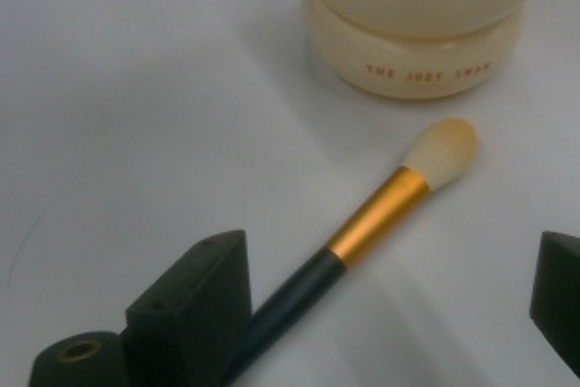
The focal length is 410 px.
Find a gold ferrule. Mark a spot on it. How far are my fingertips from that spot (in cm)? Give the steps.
Where the fingertips would meet: at (385, 250), depth ≈ 11.2 cm
Gold ferrule: at (401, 193), depth ≈ 15.2 cm
Ahead = object depth - fingertip depth = 15.2 - 11.2 = 4.0 cm
Right of the fingertips ≈ 0.9 cm
Down from the fingertips ≈ -1.9 cm
Distance = √(ahead² + right² + down²) = √(4.0² + 0.9² + (-1.9)²) = 4.5 cm
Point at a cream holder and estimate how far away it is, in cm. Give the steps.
Position in the image: (405, 68)
Edge pixels: (316, 47), (506, 56)
Apparent span = √((506 - 316)² + (56 - 47)²) = 190 px
Actual span ≈ 8.4 cm
Depth = focal length · actual span / apparent span = 410 · 8.4 / 190 = 18.1 cm
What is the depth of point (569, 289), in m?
0.085
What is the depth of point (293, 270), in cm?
15.2
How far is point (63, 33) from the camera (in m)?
0.212
